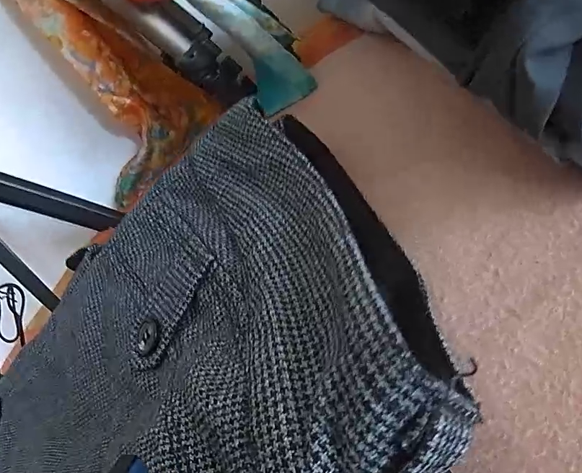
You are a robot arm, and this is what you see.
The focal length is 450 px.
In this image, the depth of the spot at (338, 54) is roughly 0.278 m.
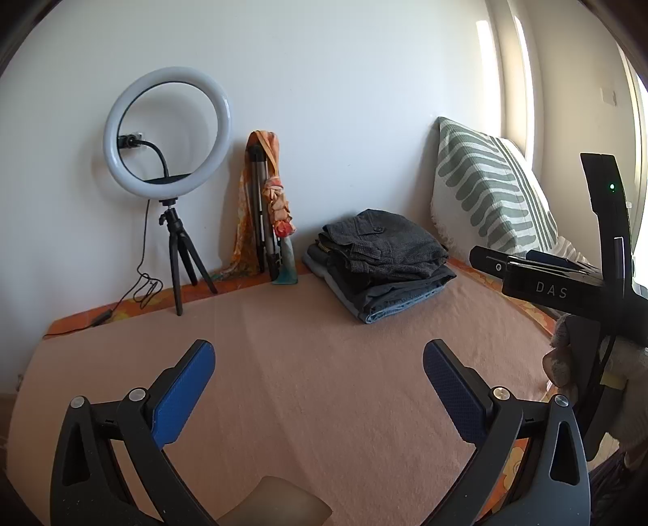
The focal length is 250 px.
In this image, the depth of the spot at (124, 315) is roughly 0.430 m.
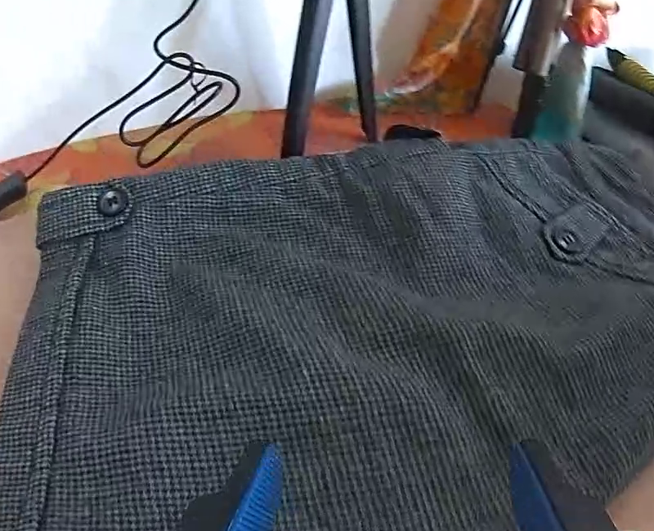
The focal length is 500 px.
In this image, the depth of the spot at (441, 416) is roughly 0.178 m.
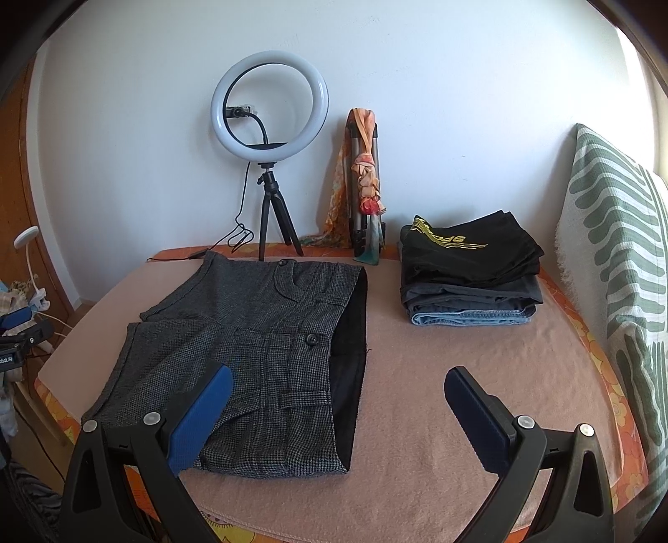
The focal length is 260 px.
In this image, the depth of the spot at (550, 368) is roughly 0.274 m.
